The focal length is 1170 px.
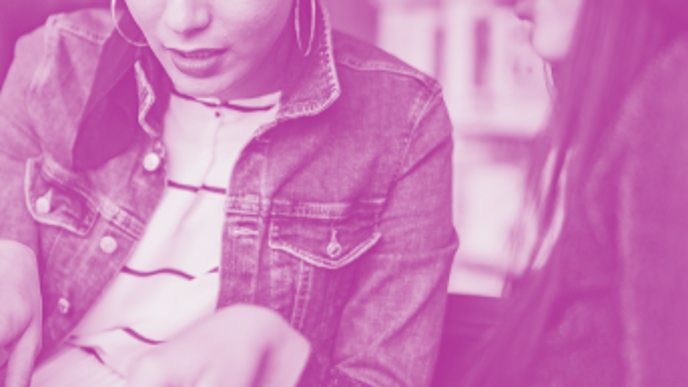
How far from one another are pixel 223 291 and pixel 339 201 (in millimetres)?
144

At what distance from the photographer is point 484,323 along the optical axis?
1222mm

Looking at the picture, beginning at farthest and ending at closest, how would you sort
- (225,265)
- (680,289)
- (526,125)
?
1. (526,125)
2. (225,265)
3. (680,289)

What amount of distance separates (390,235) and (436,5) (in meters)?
2.80

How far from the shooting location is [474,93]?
3669 millimetres

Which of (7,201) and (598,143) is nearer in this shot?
(598,143)

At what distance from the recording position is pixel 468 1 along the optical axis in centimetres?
363

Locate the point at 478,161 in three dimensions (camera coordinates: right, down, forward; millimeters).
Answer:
(422, -104, 3779)

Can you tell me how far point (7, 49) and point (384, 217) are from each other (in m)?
8.60

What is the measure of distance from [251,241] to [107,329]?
0.18 metres

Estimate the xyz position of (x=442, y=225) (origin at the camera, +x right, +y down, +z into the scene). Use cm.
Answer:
(10, 3, 118)

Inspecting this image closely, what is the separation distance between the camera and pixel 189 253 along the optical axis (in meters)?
1.18

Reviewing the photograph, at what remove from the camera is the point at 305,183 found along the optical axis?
116cm

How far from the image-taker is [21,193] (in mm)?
1202

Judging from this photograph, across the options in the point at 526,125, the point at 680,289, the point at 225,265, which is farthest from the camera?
the point at 526,125

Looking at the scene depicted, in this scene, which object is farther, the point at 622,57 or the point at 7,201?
the point at 7,201

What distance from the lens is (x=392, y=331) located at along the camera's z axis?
1.12 m

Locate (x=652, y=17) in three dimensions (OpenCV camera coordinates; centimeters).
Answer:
(18, -11, 72)

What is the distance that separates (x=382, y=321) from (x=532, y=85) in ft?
7.99

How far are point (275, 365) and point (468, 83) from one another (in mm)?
2990

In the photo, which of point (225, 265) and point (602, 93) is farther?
point (225, 265)

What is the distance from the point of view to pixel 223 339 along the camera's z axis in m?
0.70

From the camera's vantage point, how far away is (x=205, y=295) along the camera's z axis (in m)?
1.16
